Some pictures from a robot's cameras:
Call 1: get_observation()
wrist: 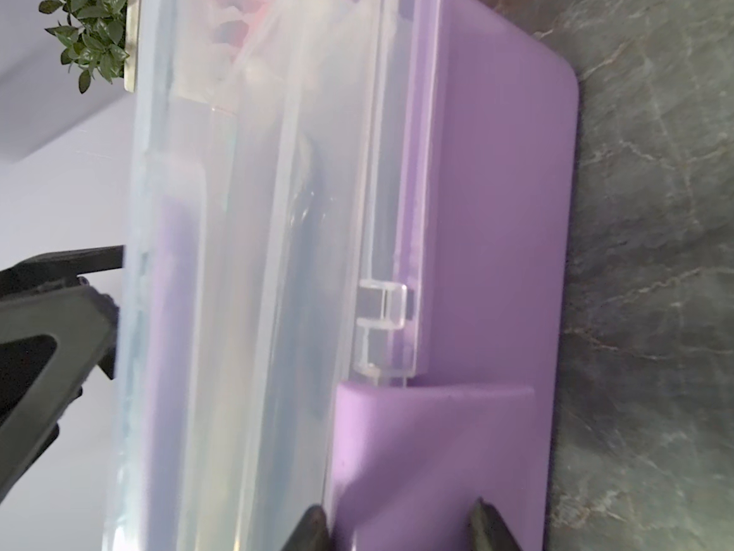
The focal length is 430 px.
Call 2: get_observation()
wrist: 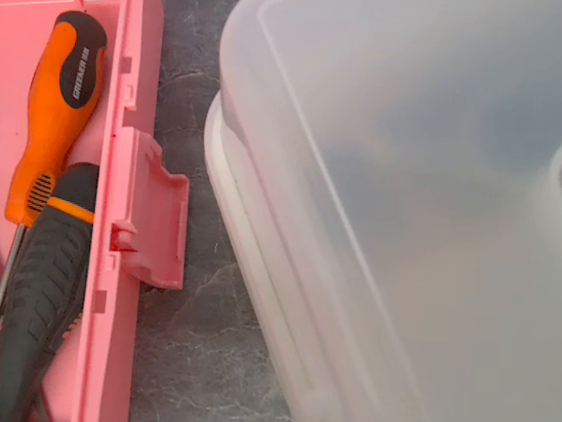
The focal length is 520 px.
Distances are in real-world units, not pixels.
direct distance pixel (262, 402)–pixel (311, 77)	13.7 centimeters
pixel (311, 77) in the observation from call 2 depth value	12.8 centimeters
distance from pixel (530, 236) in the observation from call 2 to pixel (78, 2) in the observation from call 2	24.8 centimeters
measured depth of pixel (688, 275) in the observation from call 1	10.9 centimeters
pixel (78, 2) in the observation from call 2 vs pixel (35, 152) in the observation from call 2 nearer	pixel (35, 152) in the observation from call 2
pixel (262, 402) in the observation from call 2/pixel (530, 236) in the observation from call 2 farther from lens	pixel (262, 402) in the observation from call 2
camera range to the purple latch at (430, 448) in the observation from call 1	8.6 centimeters
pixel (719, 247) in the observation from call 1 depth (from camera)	10.3 centimeters
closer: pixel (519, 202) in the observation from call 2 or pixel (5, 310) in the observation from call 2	pixel (519, 202) in the observation from call 2
